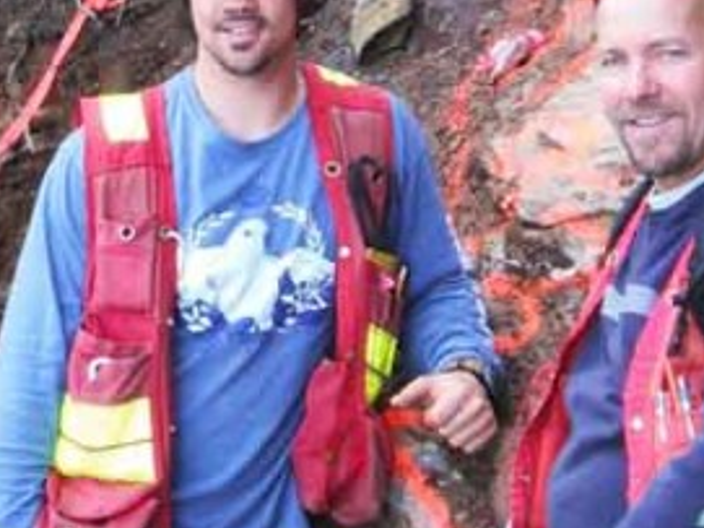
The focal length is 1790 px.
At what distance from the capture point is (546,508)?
3.20 metres

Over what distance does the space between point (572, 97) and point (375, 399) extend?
135 centimetres

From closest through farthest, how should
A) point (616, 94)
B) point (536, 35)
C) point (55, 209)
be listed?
point (616, 94) < point (55, 209) < point (536, 35)

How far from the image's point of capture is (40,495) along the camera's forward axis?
3.79 metres

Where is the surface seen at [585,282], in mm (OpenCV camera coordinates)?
(575, 44, 4422)

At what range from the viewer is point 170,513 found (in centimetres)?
384

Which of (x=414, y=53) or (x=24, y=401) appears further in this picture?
(x=414, y=53)

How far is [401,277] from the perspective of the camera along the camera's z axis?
392cm

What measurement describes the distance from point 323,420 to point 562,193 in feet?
3.88

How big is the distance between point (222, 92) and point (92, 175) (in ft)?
1.08

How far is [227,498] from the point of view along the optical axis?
3.89m

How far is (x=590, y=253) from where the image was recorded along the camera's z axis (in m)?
4.48

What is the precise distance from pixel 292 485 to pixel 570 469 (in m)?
0.98

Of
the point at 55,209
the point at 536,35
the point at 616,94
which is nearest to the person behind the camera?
the point at 616,94

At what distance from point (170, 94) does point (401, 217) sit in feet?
1.90

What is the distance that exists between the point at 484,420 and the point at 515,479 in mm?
556

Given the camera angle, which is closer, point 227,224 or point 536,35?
point 227,224

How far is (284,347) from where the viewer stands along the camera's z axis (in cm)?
382

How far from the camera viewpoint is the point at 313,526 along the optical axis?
13.7 feet

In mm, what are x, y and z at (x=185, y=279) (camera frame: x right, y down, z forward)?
(-348, 32, 3745)

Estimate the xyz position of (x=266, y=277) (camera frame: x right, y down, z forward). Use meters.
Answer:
(-0.18, 0.03, 3.78)

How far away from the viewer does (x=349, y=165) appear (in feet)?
12.5

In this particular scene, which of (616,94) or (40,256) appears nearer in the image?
(616,94)
